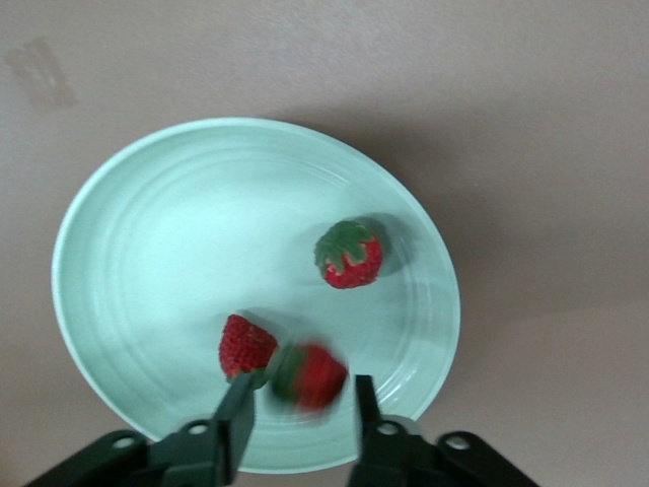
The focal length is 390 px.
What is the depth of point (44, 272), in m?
0.216
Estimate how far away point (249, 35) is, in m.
0.170
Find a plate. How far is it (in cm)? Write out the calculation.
Position in the image: (172, 232)
Opposite edges: (51, 290), (450, 258)
Size in the image = √((450 − 51)² + (290 − 258)²) = 400 px
True size ≈ 18.5 cm
Depth = focal length × true size ÷ size in the image = 390 × 18.5 ÷ 400 = 18.0 cm
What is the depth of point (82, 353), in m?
0.201
